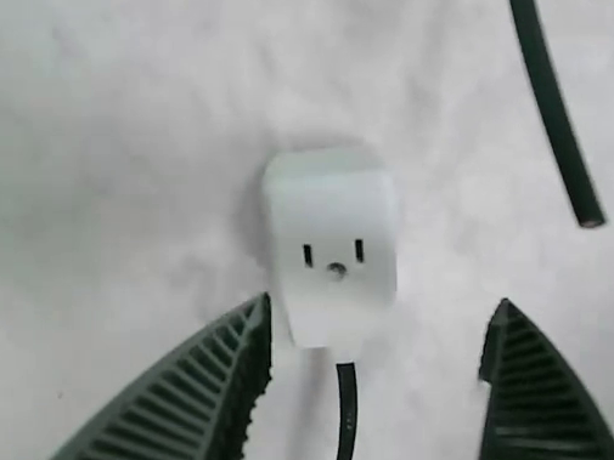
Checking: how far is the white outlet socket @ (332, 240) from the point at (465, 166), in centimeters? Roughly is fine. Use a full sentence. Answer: A string stretched from the white outlet socket @ (332, 240) to the point at (465, 166) would measure 4 cm.
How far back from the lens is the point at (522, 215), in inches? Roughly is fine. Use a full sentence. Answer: Looking through the camera, the point at (522, 215) is about 6 in away.
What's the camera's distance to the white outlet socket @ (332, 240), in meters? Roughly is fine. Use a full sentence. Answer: Along the camera's viewing axis, the white outlet socket @ (332, 240) is 0.13 m out.
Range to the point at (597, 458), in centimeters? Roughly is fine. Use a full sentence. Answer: The camera sees the point at (597, 458) at a depth of 8 cm.
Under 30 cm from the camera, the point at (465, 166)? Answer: Yes
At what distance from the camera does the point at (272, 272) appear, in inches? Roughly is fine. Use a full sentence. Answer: The point at (272, 272) lies at roughly 6 in from the camera.
